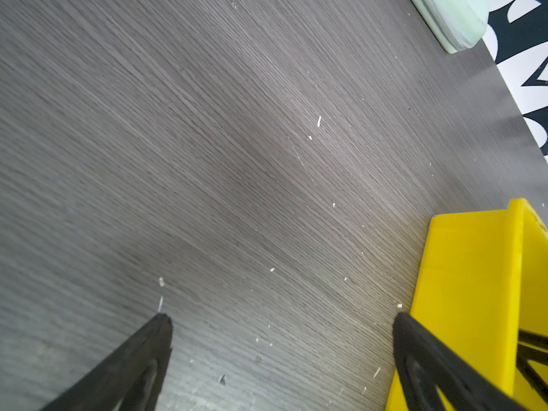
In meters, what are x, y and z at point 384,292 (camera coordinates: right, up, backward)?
(0.099, -0.073, -0.208)

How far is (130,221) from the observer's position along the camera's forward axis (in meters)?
0.12

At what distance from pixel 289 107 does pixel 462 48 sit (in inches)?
11.51

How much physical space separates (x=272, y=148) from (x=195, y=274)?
94 mm

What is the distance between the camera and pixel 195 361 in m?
0.13

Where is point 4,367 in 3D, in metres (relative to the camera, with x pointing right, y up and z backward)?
(-0.111, -0.063, -0.094)

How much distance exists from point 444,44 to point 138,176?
1.313ft

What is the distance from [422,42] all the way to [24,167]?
0.40m

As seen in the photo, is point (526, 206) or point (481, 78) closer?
point (526, 206)

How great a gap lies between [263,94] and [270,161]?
0.155 feet

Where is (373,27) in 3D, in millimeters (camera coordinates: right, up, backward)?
(106, 178, -244)

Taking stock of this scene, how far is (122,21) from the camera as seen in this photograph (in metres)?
0.13

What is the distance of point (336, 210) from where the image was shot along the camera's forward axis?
19.1 cm

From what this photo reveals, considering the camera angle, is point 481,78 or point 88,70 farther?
point 481,78

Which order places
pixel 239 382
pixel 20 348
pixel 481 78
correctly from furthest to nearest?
pixel 481 78
pixel 239 382
pixel 20 348

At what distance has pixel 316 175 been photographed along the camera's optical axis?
0.18m

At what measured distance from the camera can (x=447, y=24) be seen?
0.933ft

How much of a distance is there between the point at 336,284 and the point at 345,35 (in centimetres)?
21.5

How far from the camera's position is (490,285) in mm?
177

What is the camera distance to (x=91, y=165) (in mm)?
115

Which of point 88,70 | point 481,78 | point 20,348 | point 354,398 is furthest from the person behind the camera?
point 481,78

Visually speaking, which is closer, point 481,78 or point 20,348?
point 20,348

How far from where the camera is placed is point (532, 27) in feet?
1.27
